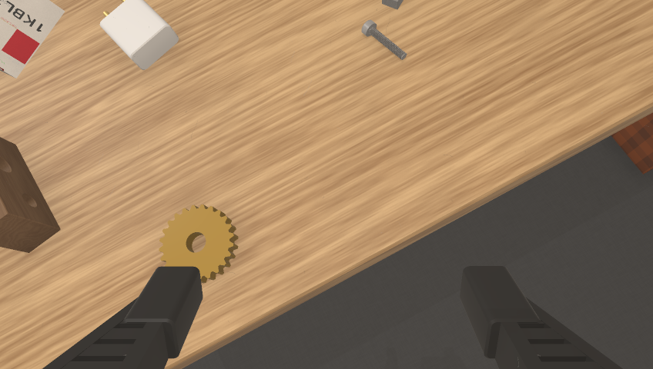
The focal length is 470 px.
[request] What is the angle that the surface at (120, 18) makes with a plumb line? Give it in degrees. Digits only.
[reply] 90
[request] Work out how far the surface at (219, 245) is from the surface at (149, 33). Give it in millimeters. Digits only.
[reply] 178
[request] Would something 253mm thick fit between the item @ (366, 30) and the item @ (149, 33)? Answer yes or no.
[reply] No
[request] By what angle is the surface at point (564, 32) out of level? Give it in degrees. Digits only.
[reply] 0
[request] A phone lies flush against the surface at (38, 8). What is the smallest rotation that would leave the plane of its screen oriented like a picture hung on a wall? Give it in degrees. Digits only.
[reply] 40
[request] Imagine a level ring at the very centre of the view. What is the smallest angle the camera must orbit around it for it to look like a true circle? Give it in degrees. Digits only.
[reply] 19
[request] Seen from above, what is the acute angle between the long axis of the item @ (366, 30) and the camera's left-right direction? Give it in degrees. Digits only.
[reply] 47
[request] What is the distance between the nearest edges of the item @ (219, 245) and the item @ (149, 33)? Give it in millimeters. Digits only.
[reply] 129
